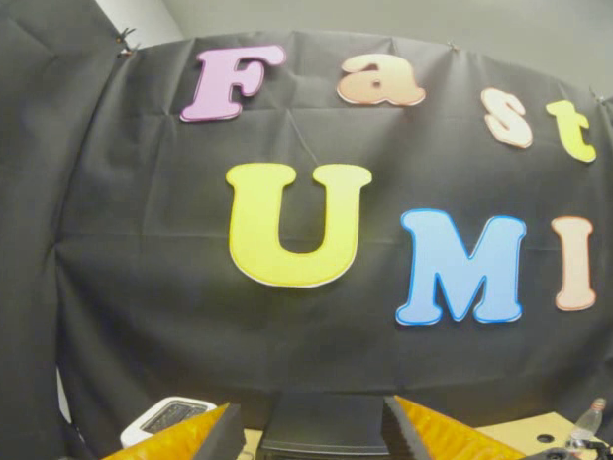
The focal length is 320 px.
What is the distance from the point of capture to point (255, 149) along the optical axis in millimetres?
809

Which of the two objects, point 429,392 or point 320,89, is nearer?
point 429,392

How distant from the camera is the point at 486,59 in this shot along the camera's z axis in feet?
2.70

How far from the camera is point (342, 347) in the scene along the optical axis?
695 millimetres

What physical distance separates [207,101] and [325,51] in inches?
16.22

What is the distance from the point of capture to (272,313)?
2.352 ft

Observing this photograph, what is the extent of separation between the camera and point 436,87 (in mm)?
817

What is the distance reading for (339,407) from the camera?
0.51 metres

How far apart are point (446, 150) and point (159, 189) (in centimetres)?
77.7

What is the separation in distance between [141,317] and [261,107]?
28.30 inches

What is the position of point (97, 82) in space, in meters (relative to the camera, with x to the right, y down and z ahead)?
(-0.695, -0.595, 0.791)

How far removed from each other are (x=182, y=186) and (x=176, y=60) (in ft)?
1.77

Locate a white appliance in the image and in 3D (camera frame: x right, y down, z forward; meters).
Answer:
[162,417], at (-0.274, 0.391, 0.450)

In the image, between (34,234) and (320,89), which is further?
(320,89)

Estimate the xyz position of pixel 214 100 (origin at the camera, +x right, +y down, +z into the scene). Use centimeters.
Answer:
(-26.9, -44.3, 84.5)

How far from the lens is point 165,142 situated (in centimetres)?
82.1

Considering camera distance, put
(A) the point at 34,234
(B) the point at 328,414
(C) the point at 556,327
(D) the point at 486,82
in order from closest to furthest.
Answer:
(B) the point at 328,414 → (A) the point at 34,234 → (C) the point at 556,327 → (D) the point at 486,82

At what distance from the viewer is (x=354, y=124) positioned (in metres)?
0.81
